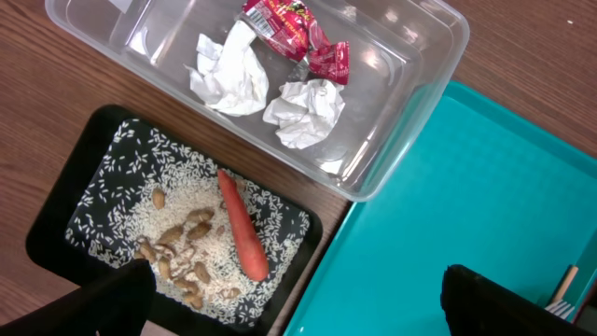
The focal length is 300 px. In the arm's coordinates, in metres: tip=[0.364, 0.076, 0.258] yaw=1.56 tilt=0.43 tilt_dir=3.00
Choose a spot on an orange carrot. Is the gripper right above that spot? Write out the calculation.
Orange carrot: at (252, 253)
Going straight down, the gripper lands at: (285, 191)
Error right in the image ≈ -0.036 m
Error up in the image ≈ -0.064 m
Image right, in the arm's axes = (cos(yaw), sin(yaw)) = (cos(1.56), sin(1.56)) = (0.011, 1.000)
Image up, in the arm's axes = (-sin(yaw), cos(yaw)) = (-1.000, 0.011)
Move = error right × image right + error up × image up = -0.036 × (0.011, 1.000) + (-0.064) × (-1.000, 0.011) = (0.064, -0.037) m
Target = tip + move = (0.364, 0.076) + (0.064, -0.037) = (0.428, 0.039) m
Distance to move = √(0.064² + (-0.037)²) = 0.074 m
Lined up (within 0.02 m)? 0.074 ≥ 0.02, so no
